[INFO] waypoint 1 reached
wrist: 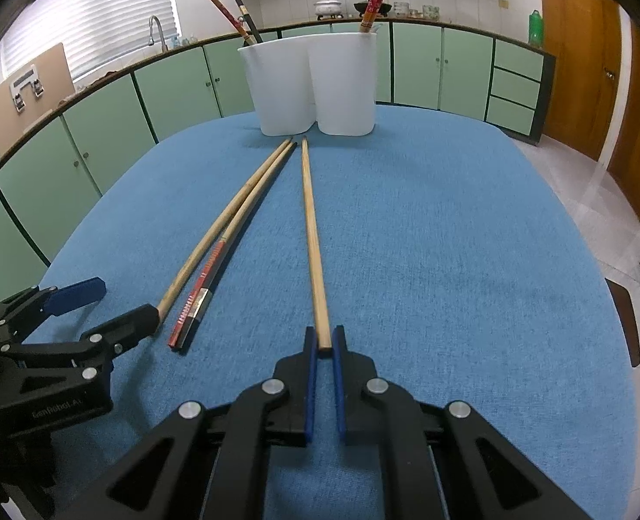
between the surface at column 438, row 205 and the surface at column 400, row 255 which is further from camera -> In this photo, of the surface at column 438, row 205 and the surface at column 400, row 255, the more distant one is the surface at column 438, row 205.
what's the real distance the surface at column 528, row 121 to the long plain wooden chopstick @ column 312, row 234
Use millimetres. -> The surface at column 528, row 121 and the long plain wooden chopstick @ column 312, row 234 are 2094 millimetres apart.
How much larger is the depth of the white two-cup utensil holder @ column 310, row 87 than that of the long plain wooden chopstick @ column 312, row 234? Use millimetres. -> From the camera, the white two-cup utensil holder @ column 310, row 87 is more distant than the long plain wooden chopstick @ column 312, row 234 by 88 millimetres.
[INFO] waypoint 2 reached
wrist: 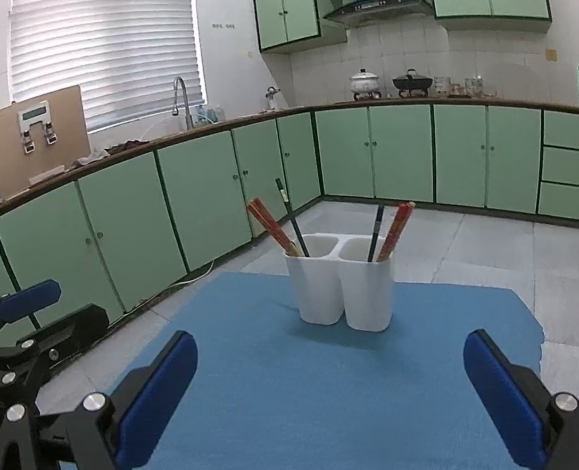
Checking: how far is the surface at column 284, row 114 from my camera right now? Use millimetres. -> The distance from the camera to the surface at column 284, row 114 comes out to 2160 millimetres.
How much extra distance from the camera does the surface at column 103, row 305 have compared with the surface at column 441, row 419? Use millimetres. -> Behind the surface at column 441, row 419, at a greater camera distance, sits the surface at column 103, row 305, by 1049 millimetres.
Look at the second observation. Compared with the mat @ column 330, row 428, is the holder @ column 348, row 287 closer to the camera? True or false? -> False.
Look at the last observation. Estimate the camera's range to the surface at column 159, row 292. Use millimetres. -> The surface at column 159, row 292 sits 1581 millimetres from the camera.
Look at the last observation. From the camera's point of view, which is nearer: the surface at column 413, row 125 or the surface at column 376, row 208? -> Looking at the surface at column 413, row 125 and the surface at column 376, row 208, what sits nearer the lens is the surface at column 413, row 125.
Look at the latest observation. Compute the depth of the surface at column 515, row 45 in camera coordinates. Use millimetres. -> Seen from the camera, the surface at column 515, row 45 lies at a depth of 1648 millimetres.
